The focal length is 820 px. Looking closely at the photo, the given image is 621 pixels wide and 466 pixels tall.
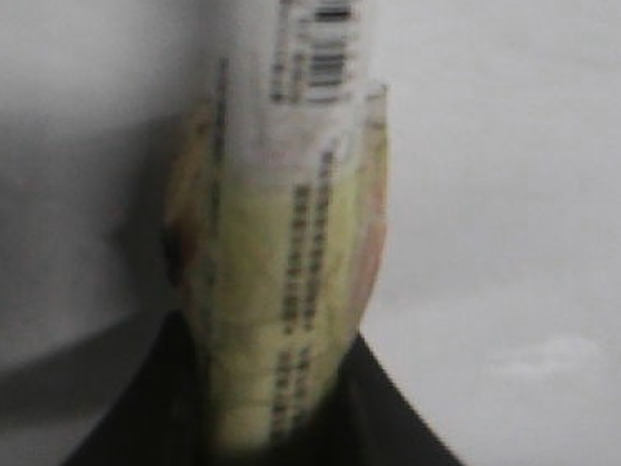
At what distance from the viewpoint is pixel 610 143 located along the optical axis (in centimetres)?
13.0

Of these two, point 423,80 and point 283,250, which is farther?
point 423,80

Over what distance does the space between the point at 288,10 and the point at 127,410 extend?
0.146 ft

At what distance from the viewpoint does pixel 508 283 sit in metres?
0.141

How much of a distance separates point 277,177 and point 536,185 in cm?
6.2

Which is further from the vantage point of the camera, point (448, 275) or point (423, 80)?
point (448, 275)

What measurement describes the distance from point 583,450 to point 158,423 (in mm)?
112

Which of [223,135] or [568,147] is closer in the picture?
[223,135]

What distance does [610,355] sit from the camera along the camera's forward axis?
0.157 metres

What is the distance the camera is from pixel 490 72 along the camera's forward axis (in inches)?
4.64

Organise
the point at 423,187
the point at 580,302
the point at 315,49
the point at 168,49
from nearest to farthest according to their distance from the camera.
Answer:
the point at 315,49
the point at 168,49
the point at 423,187
the point at 580,302

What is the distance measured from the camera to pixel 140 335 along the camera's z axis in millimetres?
130

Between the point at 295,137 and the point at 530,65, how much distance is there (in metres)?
0.053

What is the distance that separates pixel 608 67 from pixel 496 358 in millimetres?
56

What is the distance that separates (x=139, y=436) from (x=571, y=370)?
0.322ft

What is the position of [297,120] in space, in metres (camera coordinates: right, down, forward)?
(-0.001, -0.011, 0.080)

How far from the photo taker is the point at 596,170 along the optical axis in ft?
0.434

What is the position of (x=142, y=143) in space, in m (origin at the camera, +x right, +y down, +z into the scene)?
(-0.023, -0.012, 0.112)

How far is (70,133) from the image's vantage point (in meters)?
0.109

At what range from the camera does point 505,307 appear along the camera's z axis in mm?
144

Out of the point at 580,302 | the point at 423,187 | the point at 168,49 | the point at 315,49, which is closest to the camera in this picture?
the point at 315,49

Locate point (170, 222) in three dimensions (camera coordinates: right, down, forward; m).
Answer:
(-0.017, -0.001, 0.098)

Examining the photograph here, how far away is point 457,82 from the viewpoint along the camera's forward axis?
0.386ft
